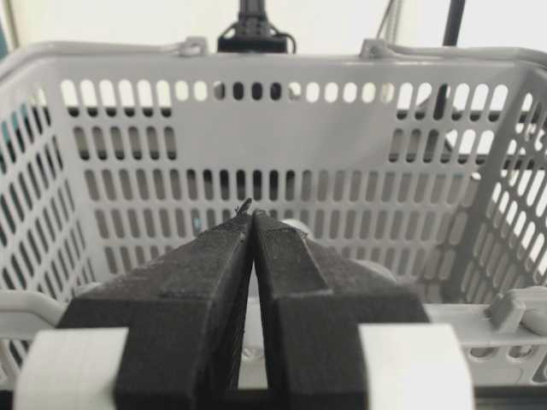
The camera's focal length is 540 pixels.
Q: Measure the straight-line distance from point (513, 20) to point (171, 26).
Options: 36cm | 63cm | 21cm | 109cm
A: 63cm
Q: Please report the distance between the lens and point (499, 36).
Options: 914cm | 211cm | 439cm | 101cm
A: 101cm
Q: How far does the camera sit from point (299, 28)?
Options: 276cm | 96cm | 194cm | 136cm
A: 96cm
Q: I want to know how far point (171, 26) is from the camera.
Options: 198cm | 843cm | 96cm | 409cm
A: 96cm
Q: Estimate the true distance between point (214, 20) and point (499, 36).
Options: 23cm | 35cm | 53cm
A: 53cm
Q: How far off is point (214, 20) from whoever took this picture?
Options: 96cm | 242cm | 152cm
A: 96cm
